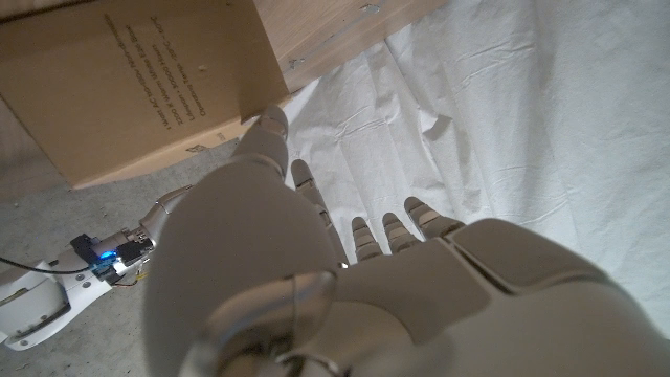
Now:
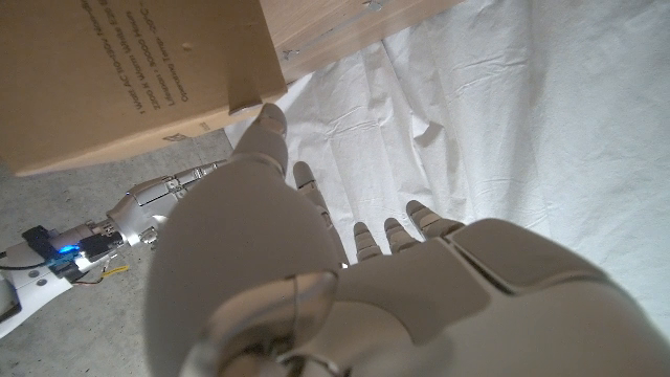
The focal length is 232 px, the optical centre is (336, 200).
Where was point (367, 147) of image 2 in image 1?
[377, 145]
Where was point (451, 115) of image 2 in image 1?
[459, 106]
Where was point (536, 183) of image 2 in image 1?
[553, 168]
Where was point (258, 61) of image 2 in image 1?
[263, 74]
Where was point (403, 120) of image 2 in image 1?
[411, 116]
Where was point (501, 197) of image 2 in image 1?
[518, 185]
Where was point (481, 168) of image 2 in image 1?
[493, 156]
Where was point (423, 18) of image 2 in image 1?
[424, 13]
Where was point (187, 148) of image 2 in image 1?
[207, 160]
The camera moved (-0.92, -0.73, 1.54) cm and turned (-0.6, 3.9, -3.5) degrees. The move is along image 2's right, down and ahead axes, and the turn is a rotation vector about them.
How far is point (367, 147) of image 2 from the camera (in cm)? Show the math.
Same point in image 1: (377, 145)
Lens distortion: small
Corrected for the turn = (377, 145) rotated by (0.6, -3.9, 3.5) degrees = (364, 145)
Shift in x = 364 - 367 = -3 px, too small to triangulate
Depth: about 74.4 cm
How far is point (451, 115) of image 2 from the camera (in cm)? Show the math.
Same point in image 1: (459, 106)
Lens distortion: small, but non-square pixels can throw off triangulation
Depth: about 60.9 cm
